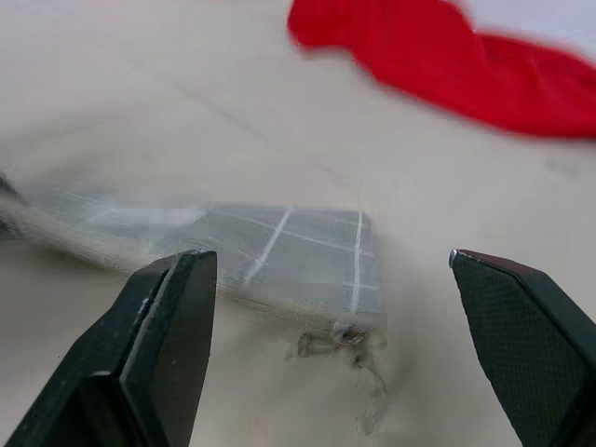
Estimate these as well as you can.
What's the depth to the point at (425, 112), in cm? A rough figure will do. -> about 36 centimetres
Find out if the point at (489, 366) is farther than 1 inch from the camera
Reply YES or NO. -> YES
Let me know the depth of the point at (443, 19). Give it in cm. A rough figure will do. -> about 44 centimetres
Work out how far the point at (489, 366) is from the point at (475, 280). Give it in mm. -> about 20 millimetres
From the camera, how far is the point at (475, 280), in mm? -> about 89 millimetres
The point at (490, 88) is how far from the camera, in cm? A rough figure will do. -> about 38 centimetres
